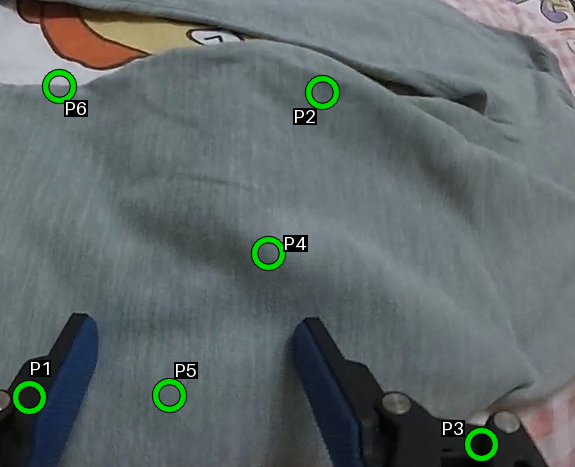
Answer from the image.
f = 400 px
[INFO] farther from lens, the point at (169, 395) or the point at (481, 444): the point at (169, 395)
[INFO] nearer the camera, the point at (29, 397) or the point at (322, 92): the point at (29, 397)
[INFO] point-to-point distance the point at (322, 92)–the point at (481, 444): 12.9 centimeters
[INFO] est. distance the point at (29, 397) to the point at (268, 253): 8.4 centimeters
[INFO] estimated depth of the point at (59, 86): 14.2 centimeters
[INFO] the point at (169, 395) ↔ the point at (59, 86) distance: 13.4 centimeters
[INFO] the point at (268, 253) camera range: 13.0 centimeters
